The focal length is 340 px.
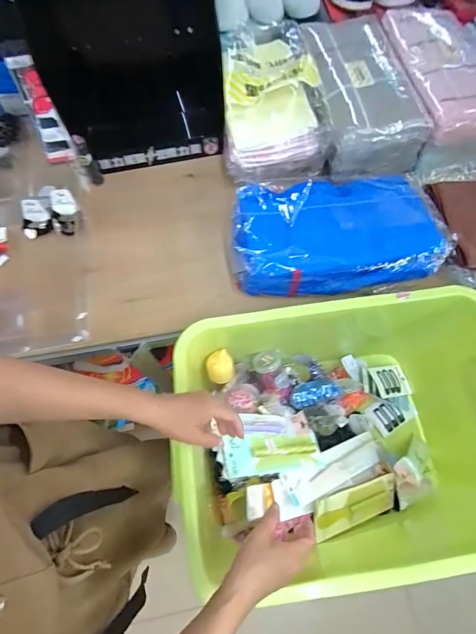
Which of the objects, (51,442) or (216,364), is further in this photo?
(216,364)

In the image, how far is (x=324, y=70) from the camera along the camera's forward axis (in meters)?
0.644

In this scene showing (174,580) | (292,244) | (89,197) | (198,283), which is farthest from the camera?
(174,580)

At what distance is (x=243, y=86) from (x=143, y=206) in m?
0.303

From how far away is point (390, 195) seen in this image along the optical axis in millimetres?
592

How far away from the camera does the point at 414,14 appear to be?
693mm

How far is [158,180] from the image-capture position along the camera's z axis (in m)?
0.716

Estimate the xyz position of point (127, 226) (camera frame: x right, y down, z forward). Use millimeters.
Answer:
(-223, -183, 679)

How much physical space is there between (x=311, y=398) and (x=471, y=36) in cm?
79.1

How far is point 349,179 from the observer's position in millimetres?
627

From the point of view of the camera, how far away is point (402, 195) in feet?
1.938

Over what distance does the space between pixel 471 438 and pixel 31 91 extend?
1201 millimetres

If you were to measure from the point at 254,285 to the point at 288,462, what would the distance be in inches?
12.18

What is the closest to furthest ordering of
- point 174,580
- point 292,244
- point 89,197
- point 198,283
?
point 292,244 < point 198,283 < point 89,197 < point 174,580

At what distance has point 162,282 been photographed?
63.6 centimetres

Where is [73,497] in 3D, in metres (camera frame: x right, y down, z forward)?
(-0.178, 0.196, 0.365)

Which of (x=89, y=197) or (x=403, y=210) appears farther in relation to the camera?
(x=89, y=197)

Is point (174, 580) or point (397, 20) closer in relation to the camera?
point (397, 20)

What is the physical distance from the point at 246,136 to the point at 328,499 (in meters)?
0.675

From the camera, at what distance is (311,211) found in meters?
0.594

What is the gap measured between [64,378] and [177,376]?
0.215 m

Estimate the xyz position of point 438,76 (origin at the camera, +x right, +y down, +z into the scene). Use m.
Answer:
(0.378, -0.455, 0.637)

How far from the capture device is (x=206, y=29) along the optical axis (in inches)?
27.30
